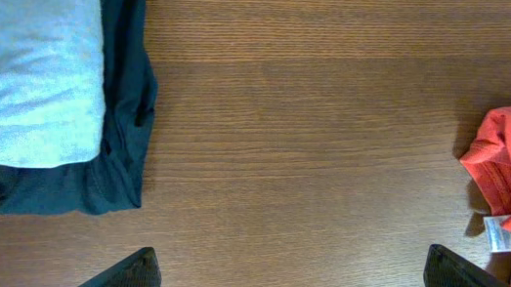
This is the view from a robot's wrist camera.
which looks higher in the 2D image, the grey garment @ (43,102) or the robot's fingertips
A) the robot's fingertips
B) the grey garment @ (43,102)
B) the grey garment @ (43,102)
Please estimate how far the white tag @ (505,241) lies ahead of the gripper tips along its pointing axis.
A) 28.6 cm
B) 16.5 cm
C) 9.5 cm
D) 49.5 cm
B) 16.5 cm
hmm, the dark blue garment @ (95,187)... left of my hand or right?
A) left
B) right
A) left
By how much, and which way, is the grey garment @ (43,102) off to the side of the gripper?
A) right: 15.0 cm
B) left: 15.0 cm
B) left: 15.0 cm
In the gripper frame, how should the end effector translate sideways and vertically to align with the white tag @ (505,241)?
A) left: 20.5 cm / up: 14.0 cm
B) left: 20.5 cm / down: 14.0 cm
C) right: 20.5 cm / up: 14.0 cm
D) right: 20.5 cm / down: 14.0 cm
D) right: 20.5 cm / down: 14.0 cm
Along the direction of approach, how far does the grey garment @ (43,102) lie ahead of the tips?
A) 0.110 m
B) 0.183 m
A) 0.110 m
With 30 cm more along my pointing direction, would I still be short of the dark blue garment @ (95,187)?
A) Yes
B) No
B) No
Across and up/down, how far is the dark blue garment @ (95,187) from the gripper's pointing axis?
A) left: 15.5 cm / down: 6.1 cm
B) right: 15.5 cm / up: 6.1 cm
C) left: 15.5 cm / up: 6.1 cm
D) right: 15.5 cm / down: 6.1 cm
A) left: 15.5 cm / down: 6.1 cm
